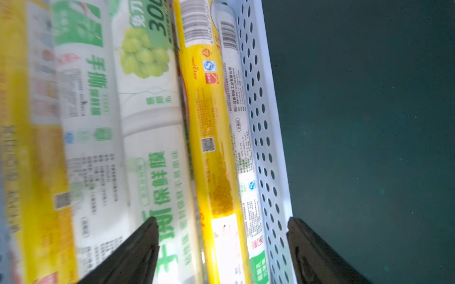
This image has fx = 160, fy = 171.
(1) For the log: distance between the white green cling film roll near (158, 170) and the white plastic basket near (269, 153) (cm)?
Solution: Approx. 9.3 centimeters.
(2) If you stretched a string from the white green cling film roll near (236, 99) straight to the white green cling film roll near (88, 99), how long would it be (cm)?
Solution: Approx. 12.2 centimeters.
